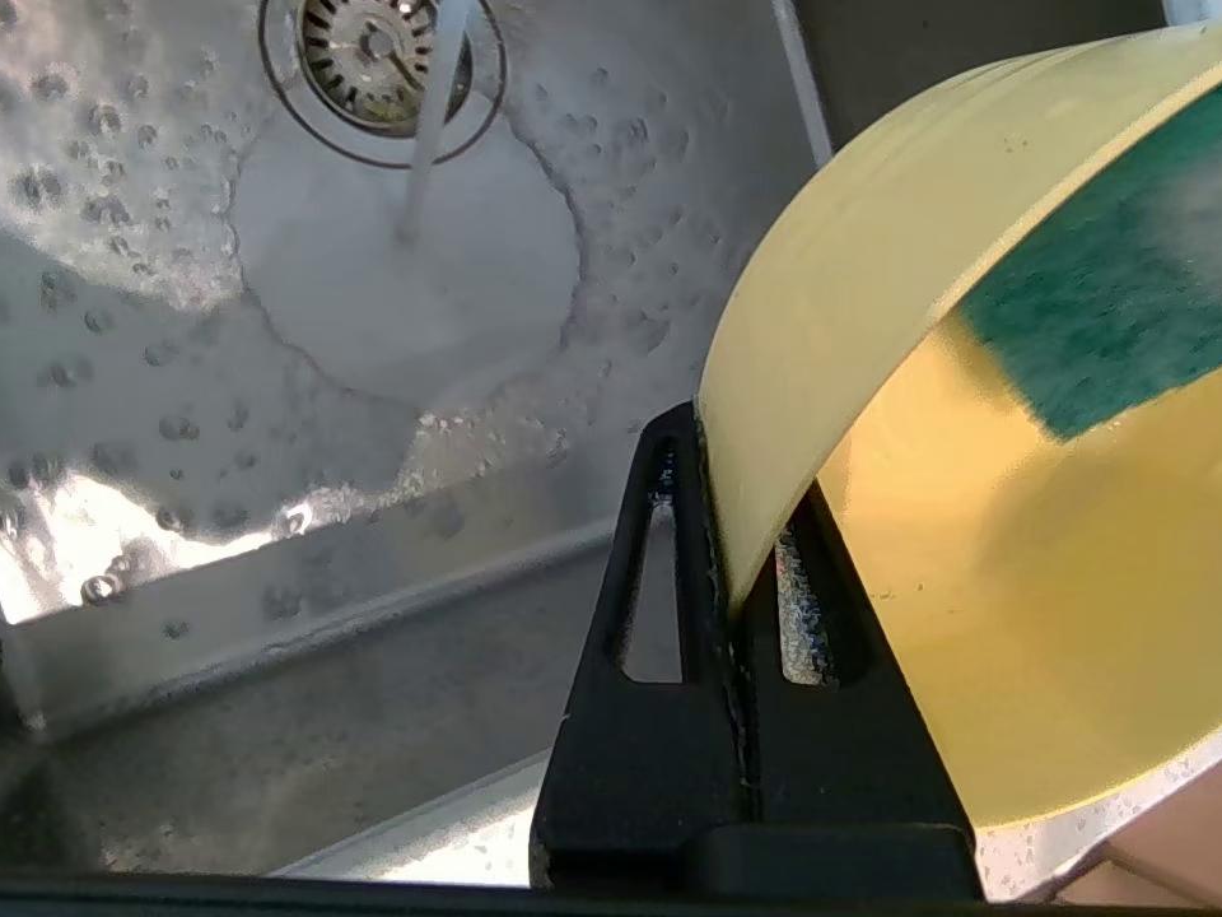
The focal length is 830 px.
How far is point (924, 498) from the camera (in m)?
0.167
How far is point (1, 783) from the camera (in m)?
0.309
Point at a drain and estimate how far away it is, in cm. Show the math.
Pixel: (376, 80)
Edges: (307, 68), (428, 68)
Apparent size = 428 − 307 = 121 px
True size ≈ 5.9 cm
Distance from the camera = focal length × true size ÷ apparent size = 830 × 5.9 ÷ 121 = 40.5 cm
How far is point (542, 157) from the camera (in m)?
0.438
